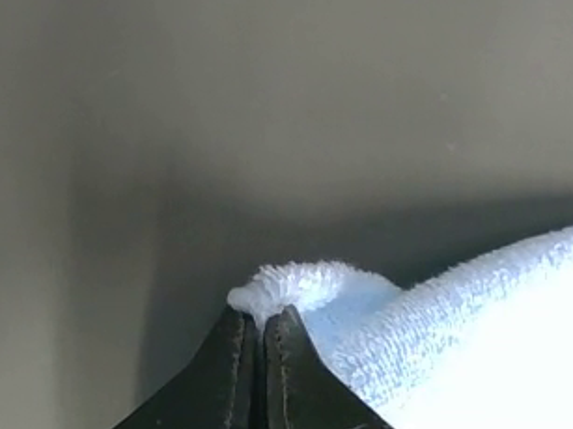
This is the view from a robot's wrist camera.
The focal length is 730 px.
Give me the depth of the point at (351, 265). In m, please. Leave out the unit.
0.195

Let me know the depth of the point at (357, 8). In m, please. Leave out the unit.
0.165

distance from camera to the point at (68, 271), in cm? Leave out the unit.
15.1

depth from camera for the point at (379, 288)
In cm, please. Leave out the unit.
18.2

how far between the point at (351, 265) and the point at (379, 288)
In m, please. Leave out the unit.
0.015

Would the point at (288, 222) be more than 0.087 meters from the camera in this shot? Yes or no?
yes

